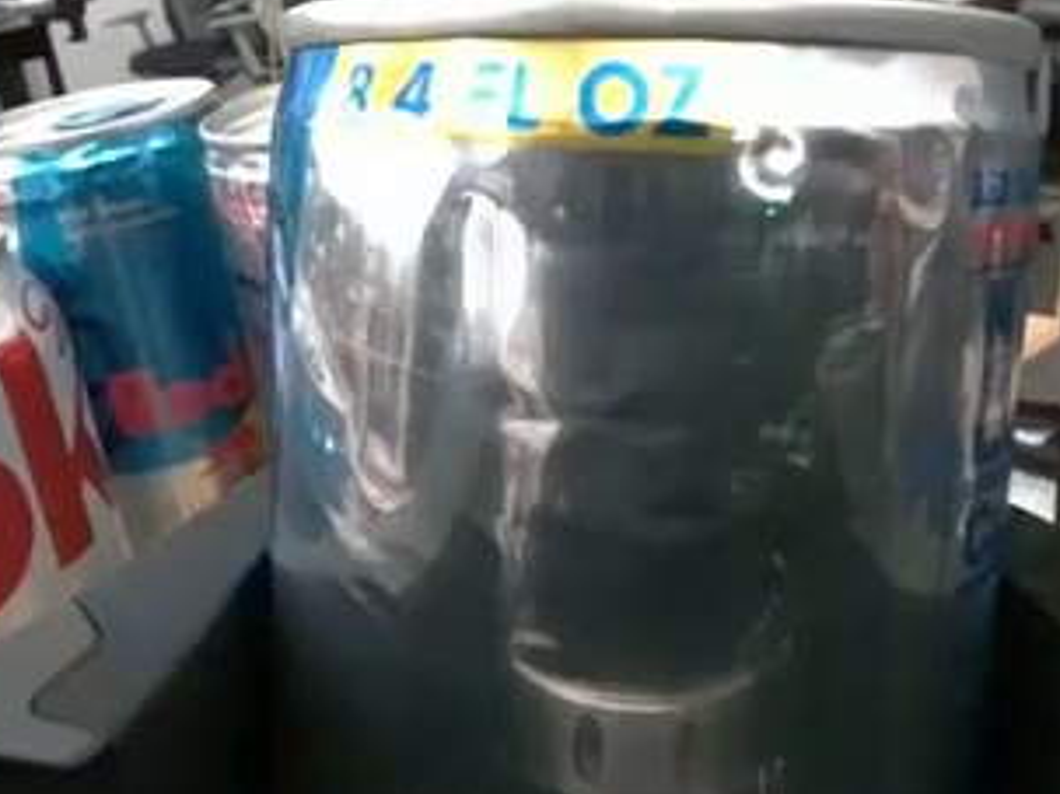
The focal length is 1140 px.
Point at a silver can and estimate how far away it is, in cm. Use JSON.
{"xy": [655, 204], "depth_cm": 6.4}
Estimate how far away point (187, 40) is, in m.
4.166
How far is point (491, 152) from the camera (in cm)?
6.7
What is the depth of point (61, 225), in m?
0.214
